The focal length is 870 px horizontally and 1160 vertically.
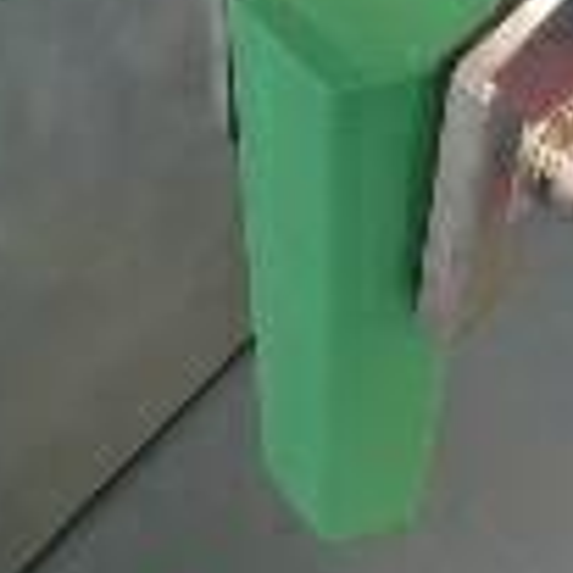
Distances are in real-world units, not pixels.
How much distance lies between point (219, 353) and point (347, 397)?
0.368 meters

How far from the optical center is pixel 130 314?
0.492m

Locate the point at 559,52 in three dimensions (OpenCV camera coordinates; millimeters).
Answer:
(34, -22, 110)

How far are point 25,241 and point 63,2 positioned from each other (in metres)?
0.102

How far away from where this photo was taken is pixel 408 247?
13.7cm

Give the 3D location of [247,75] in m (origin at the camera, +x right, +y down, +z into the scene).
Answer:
(-0.006, -0.024, 0.132)

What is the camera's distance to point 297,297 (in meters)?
0.147

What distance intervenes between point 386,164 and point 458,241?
1.3cm

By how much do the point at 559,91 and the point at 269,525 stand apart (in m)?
0.377

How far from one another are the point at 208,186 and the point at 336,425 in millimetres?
373

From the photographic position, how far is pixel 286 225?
0.461 feet

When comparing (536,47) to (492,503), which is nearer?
(536,47)

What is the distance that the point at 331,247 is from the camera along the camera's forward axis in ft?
0.432

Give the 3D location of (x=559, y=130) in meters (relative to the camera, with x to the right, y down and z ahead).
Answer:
(0.036, -0.015, 0.114)

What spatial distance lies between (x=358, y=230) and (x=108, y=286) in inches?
14.63

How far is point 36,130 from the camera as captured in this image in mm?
472

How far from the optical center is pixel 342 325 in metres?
0.143

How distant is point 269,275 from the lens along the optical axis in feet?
0.507

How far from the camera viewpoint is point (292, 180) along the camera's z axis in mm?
133
